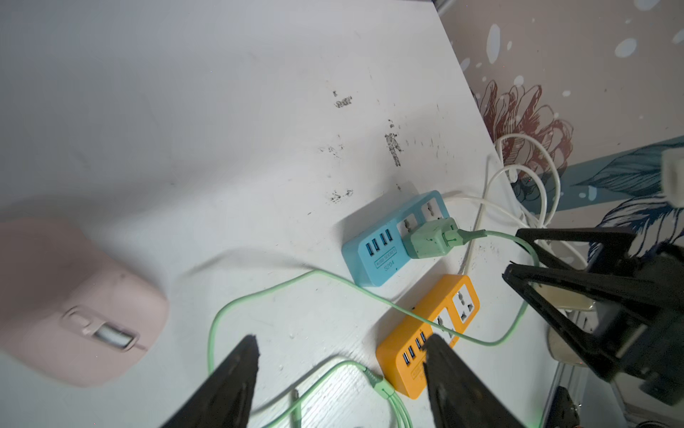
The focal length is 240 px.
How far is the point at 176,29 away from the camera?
0.726 feet

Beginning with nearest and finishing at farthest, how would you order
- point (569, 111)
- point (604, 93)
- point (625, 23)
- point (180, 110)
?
point (180, 110) < point (625, 23) < point (604, 93) < point (569, 111)

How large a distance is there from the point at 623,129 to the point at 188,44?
654 mm

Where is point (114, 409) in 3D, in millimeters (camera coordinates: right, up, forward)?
(-148, -122, 157)

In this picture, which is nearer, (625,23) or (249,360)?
(249,360)

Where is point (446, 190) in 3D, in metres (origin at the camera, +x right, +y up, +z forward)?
(0.170, 0.028, 0.386)

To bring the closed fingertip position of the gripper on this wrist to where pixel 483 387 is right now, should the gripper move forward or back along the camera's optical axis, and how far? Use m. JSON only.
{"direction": "back", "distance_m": 0.028}

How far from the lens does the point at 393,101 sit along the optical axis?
361 millimetres

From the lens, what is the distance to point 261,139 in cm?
24.3

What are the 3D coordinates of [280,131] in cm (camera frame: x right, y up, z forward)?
(-6.3, 7.7, 25.6)

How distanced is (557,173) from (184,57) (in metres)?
0.66

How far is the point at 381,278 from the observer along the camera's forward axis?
0.25m

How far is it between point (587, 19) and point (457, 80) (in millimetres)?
201

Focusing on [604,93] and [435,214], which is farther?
[604,93]

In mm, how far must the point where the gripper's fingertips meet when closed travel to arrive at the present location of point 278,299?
141

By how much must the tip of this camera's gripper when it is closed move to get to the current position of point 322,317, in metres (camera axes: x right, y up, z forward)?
(-0.018, -0.050, 0.145)

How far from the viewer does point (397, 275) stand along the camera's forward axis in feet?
0.99

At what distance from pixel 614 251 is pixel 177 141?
38.1cm

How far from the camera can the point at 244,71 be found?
24.8 cm

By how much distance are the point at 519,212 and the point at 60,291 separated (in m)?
0.65

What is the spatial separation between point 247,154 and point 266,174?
0.081 ft

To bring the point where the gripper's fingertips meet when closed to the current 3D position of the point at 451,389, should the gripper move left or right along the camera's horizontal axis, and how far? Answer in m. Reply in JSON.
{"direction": "right", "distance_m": 0.034}

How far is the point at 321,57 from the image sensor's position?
0.31 meters

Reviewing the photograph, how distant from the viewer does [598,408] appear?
502mm

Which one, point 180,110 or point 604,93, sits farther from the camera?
point 604,93

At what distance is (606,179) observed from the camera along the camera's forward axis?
45.0 cm

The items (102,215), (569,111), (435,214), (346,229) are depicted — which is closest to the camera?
(102,215)
